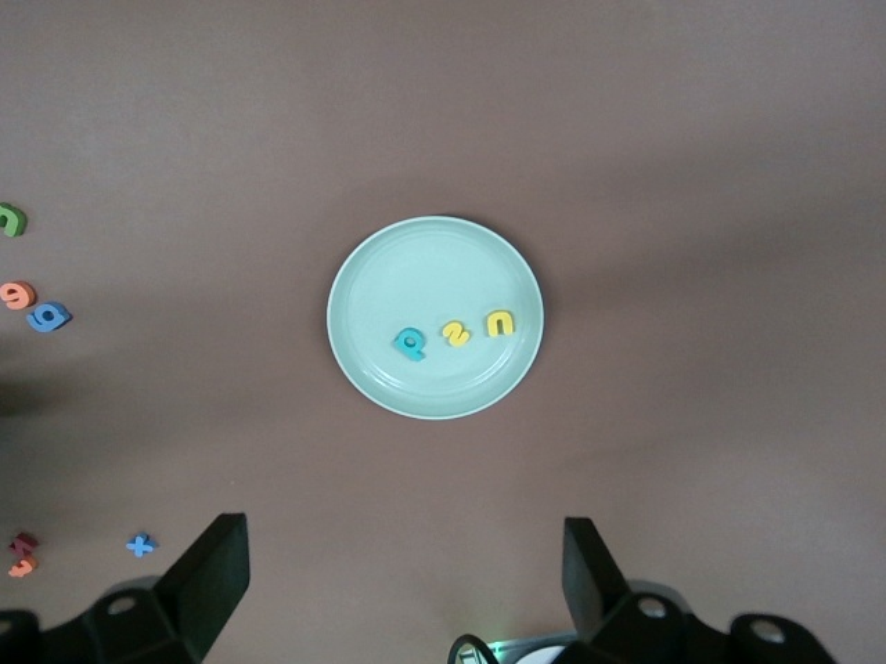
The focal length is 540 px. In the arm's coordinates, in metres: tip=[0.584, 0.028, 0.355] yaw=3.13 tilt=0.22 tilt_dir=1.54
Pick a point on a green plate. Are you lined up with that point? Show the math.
Green plate: pixel (416, 270)
Spot straight below the gripper: (431, 271)
Error right in the picture: about -0.014 m
Error up in the picture: about 0.002 m
Picture right, in the arm's axes = (cos(yaw), sin(yaw)) = (cos(3.13), sin(3.13)) = (-1.000, 0.012)
Picture up, in the arm's axes = (-sin(yaw), cos(yaw)) = (-0.012, -1.000)
Move = error right * picture right + error up * picture up = -0.014 * (-1.000, 0.012) + 0.002 * (-0.012, -1.000) = (0.014, -0.002) m
Goal = tip + move = (0.584, 0.028) + (0.014, -0.002) = (0.598, 0.026) m
Length of the move = sqrt(0.014^2 + (-0.002)^2) = 0.014 m
Lined up (within 0.02 m)? 0.014 < 0.02, so yes
